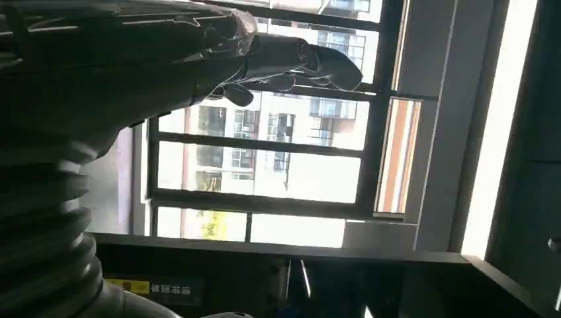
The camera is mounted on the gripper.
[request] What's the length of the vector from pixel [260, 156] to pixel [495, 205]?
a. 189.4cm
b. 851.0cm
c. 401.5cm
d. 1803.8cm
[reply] a.
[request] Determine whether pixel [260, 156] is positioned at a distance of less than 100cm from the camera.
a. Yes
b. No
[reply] b.
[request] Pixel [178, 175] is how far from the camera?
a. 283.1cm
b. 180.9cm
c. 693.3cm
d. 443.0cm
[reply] a.
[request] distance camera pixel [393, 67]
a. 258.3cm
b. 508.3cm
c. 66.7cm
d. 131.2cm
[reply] a.
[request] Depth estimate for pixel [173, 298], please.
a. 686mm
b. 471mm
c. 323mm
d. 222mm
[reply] b.
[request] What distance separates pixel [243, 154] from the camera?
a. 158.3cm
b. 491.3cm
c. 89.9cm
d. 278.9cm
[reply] d.
